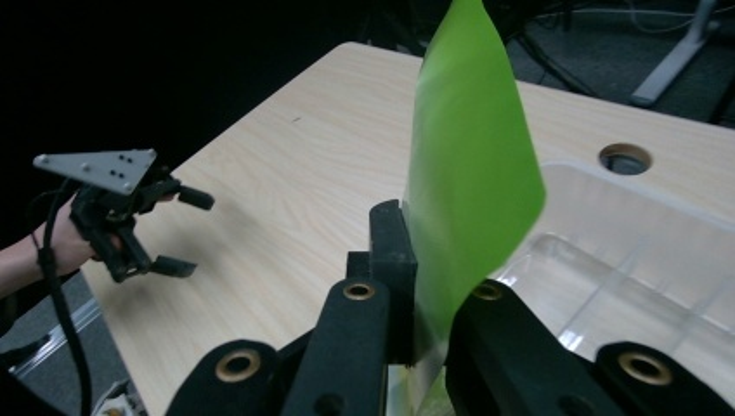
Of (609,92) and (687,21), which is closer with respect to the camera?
(609,92)

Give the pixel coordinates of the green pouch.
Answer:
[468,174]

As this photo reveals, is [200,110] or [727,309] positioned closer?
[727,309]

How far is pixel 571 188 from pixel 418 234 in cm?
28.6

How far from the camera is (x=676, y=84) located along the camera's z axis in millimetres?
1292

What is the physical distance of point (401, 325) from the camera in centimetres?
8.3

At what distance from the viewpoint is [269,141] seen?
0.61 meters

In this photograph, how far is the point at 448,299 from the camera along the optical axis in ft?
0.23

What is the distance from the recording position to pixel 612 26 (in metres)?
1.58

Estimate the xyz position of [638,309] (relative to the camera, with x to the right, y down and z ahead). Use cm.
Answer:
(22.5, 8.4, 30.9)

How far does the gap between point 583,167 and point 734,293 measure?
0.13m

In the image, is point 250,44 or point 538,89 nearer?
point 538,89

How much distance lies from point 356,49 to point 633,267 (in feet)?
1.93

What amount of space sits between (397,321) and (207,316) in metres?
0.40

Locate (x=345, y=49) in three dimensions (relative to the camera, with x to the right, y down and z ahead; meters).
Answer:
(-0.040, -0.306, 0.728)

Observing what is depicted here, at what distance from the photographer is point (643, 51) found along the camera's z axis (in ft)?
4.70

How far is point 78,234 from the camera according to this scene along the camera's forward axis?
1.189ft

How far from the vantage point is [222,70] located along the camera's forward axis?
4.029 ft

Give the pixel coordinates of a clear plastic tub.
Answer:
(640, 267)
